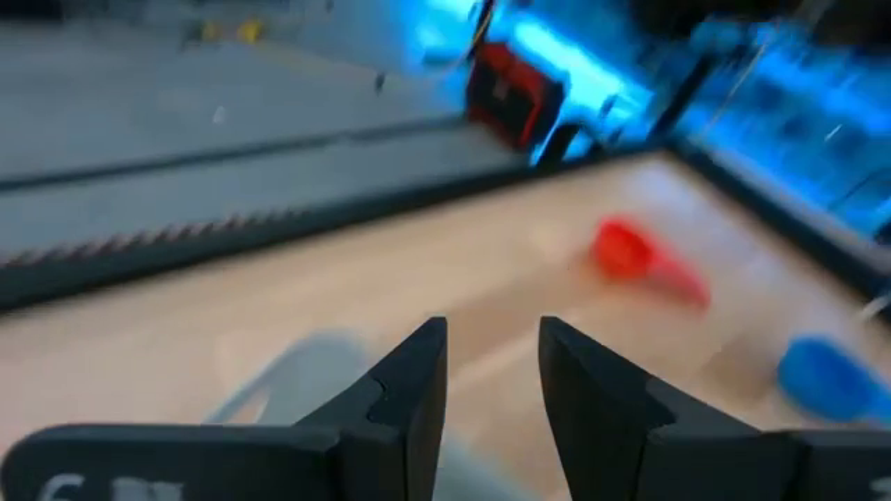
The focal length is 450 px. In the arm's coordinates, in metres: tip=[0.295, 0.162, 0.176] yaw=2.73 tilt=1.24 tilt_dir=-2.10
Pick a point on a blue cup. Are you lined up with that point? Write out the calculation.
Blue cup: at (827, 382)
Going straight down, the gripper lands: below the image
Error right in the image ≈ 0.361 m
Error up in the image ≈ 0.143 m
Image right, in the arm's axes = (cos(yaw), sin(yaw)) = (cos(2.73), sin(2.73)) = (-0.916, 0.400)
Image up, in the arm's axes = (-sin(yaw), cos(yaw)) = (-0.400, -0.916)
Move = error right × image right + error up × image up = 0.361 × (-0.916, 0.400) + 0.143 × (-0.400, -0.916) = (-0.388, 0.013) m
Target = tip + move = (0.295, 0.162) + (-0.388, 0.013) = (-0.093, 0.175) m
Distance to move = √((-0.388)² + 0.013²) = 0.388 m
Lined up (within 0.02 m)? 0.388 ≥ 0.02, so no
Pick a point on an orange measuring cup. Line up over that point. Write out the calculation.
Orange measuring cup: at (632, 258)
Going straight down, the gripper lands: below the image
Error right in the image ≈ 0.215 m
Error up in the image ≈ 0.252 m
Image right, in the arm's axes = (cos(yaw), sin(yaw)) = (cos(2.73), sin(2.73)) = (-0.916, 0.400)
Image up, in the arm's axes = (-sin(yaw), cos(yaw)) = (-0.400, -0.916)
Move = error right × image right + error up × image up = 0.215 × (-0.916, 0.400) + 0.252 × (-0.400, -0.916) = (-0.298, -0.145) m
Target = tip + move = (0.295, 0.162) + (-0.298, -0.145) = (-0.003, 0.017) m
Distance to move = √((-0.298)² + (-0.145)²) = 0.331 m
Lined up to begin with (within 0.02 m)? 0.331 ≥ 0.02, so no
